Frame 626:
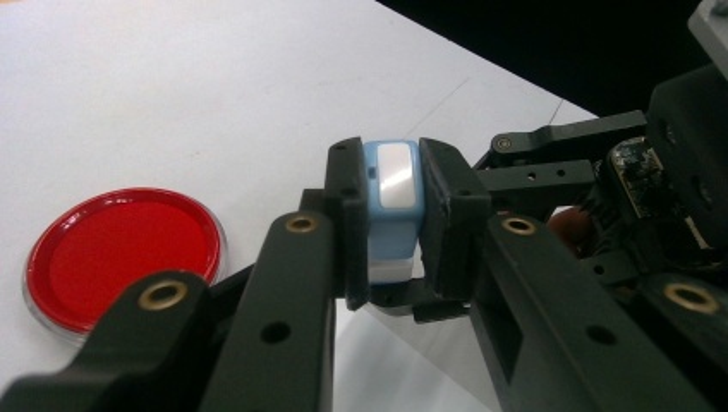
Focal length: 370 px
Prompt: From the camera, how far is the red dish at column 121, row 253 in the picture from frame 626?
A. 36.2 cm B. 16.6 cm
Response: B

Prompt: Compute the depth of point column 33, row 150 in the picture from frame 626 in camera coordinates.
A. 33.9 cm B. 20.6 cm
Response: B

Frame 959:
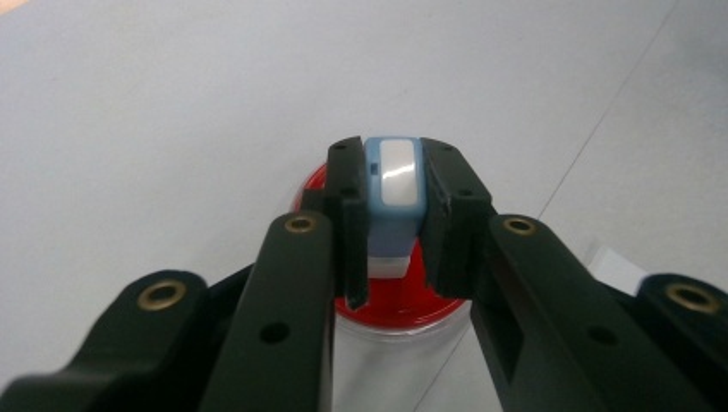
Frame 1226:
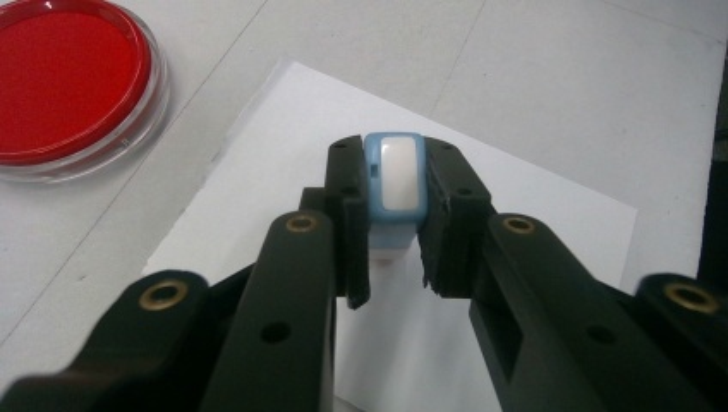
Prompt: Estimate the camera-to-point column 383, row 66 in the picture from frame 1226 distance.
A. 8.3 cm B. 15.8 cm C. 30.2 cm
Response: B

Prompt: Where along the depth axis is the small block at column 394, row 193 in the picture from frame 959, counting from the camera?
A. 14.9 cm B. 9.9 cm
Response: B

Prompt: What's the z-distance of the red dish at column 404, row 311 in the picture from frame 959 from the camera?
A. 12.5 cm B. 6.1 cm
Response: A

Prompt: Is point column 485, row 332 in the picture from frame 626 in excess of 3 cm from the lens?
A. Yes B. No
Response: A

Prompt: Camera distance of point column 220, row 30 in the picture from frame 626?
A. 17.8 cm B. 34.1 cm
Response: B

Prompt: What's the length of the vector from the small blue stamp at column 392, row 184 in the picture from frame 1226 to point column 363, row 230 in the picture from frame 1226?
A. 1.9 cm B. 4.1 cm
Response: A

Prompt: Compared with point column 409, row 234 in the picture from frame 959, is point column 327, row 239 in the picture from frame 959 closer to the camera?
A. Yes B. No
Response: A

